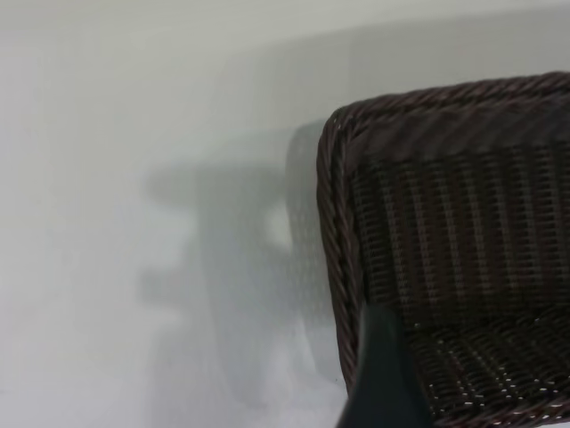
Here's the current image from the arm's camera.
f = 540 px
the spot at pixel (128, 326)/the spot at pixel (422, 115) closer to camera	spot at pixel (422, 115)
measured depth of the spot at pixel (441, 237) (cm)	40.5
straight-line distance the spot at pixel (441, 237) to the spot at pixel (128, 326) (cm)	23.8
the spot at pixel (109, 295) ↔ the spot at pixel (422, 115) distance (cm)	25.0
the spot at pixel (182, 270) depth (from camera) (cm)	40.2
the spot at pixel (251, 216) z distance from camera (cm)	40.9
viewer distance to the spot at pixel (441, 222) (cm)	40.5
